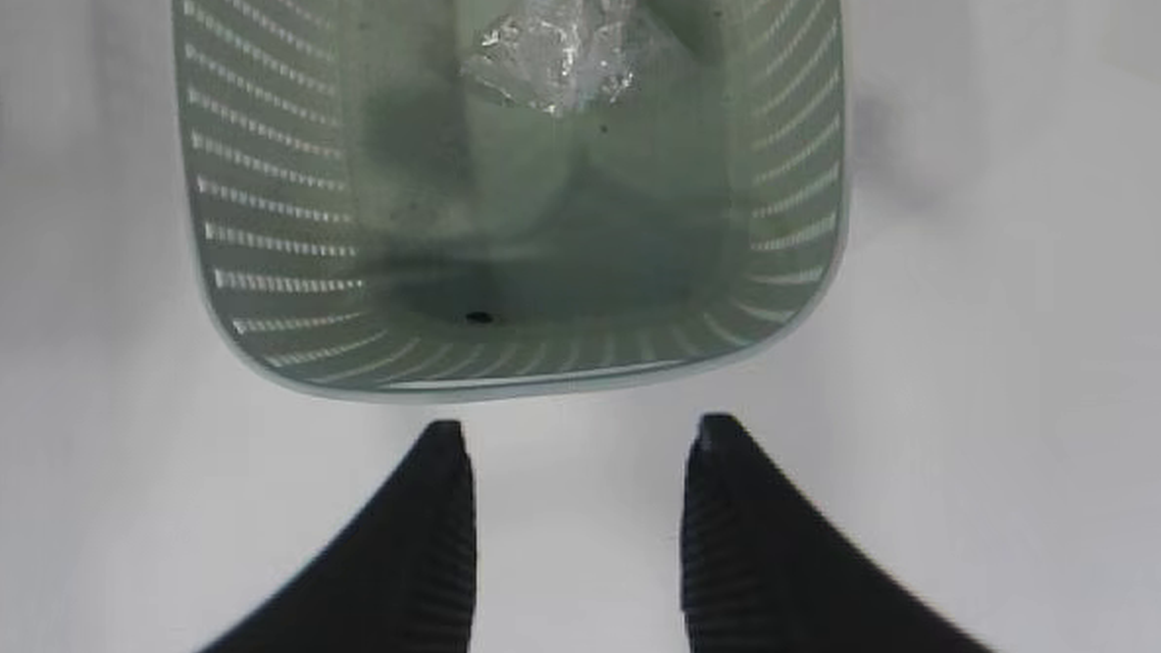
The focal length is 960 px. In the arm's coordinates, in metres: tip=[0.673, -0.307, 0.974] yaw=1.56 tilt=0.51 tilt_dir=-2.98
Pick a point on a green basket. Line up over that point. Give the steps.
Green basket: pixel (406, 236)
Spot straight below the gripper: (603, 395)
Offset right in the image ~ -0.067 m
Offset up in the image ~ 0.043 m
Image right, in the arm's axes = (cos(yaw), sin(yaw)) = (cos(1.56), sin(1.56)) = (0.011, 1.000)
Image up, in the arm's axes = (-sin(yaw), cos(yaw)) = (-1.000, 0.011)
Move = offset right * image right + offset up * image up = -0.067 * (0.011, 1.000) + 0.043 * (-1.000, 0.011) = (-0.044, -0.067) m
Target = tip + move = (0.673, -0.307) + (-0.044, -0.067) = (0.629, -0.374) m
Length of the move = sqrt((-0.044)**2 + (-0.067)**2) = 0.080 m
Already lined up (within 0.02 m)? 0.080 >= 0.02, so no
